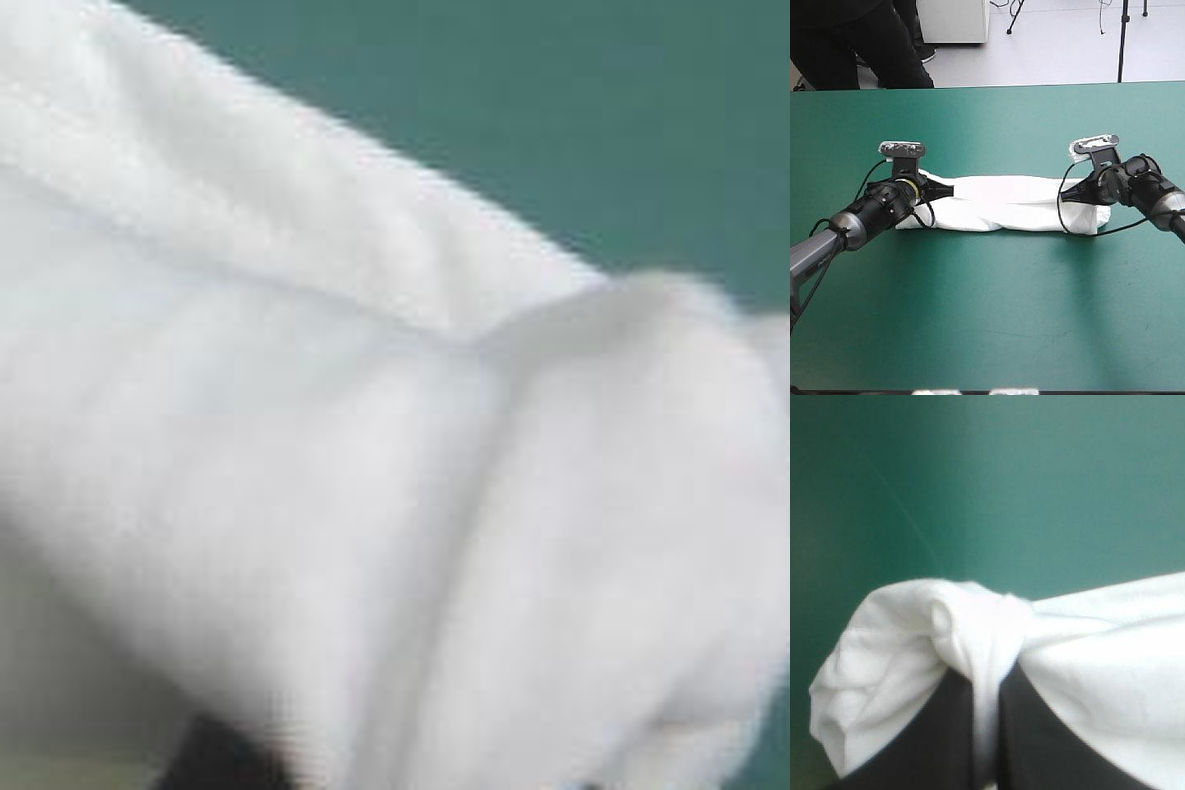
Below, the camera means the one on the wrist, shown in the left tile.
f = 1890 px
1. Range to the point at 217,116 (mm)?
approximately 184 mm
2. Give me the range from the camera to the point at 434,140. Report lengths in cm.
approximately 19.0 cm
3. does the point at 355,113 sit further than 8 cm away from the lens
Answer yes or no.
yes
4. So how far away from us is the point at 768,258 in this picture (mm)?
approximately 192 mm
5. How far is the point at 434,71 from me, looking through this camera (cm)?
approximately 19.1 cm
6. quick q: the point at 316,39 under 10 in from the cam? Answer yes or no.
yes
